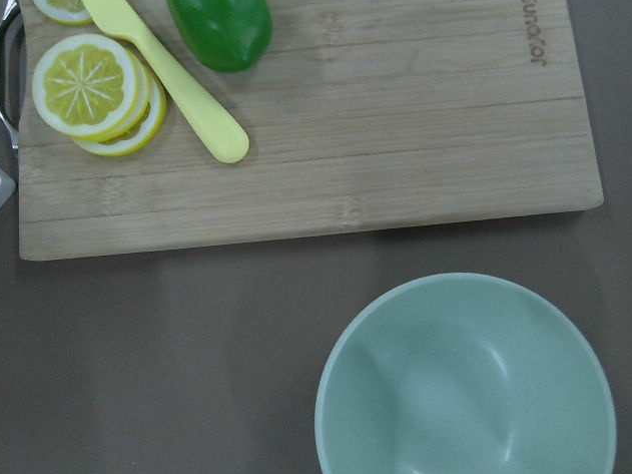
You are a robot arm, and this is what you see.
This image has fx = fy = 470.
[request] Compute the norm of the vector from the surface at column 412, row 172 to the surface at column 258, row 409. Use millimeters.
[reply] 158 millimeters
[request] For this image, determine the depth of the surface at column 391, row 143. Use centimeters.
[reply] 26.5 centimeters
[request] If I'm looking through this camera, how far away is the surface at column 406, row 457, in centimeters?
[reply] 25.6 centimeters
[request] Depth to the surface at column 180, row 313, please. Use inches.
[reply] 10.5 inches
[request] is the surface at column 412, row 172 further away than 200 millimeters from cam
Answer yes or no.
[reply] yes
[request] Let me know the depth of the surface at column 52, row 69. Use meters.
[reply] 0.254 meters
